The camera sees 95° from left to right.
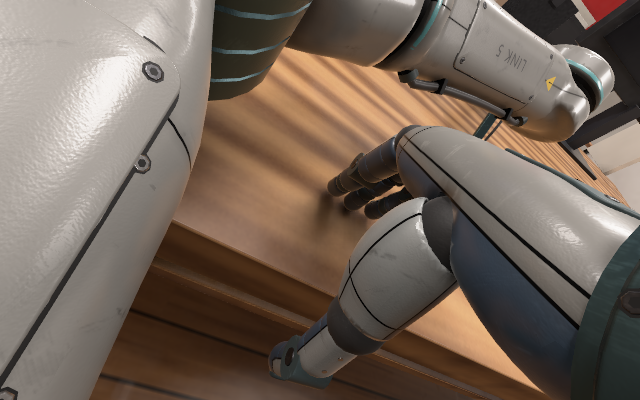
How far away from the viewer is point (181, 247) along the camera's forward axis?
162 mm

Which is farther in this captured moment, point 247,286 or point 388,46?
point 247,286

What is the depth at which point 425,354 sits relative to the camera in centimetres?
23.0

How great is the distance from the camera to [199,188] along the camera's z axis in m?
0.16

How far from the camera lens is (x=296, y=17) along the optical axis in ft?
0.37

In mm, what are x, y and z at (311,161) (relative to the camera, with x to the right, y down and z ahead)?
(-7, -30, 225)

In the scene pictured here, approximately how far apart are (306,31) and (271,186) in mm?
91

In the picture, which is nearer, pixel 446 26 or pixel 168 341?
pixel 446 26

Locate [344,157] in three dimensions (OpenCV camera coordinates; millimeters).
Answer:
(21, -37, 252)

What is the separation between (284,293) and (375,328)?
10.5 cm

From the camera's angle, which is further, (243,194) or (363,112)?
(363,112)

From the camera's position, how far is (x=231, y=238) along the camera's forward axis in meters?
0.16

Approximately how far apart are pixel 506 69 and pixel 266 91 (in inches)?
7.12

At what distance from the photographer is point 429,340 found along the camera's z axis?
0.678 ft

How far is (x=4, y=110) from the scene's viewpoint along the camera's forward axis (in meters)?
0.04

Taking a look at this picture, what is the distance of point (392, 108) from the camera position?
0.36 m

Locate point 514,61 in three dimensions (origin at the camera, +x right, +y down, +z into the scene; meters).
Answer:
(0.143, -0.102, 0.215)

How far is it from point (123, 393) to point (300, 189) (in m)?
0.76

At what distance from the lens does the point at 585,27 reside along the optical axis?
2.94 meters

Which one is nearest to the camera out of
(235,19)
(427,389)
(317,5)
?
(235,19)

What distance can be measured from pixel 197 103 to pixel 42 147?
0.108ft

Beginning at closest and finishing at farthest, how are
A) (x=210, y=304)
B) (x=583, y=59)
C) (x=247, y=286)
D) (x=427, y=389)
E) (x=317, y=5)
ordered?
(x=317, y=5)
(x=247, y=286)
(x=583, y=59)
(x=210, y=304)
(x=427, y=389)

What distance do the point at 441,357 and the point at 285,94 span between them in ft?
0.81
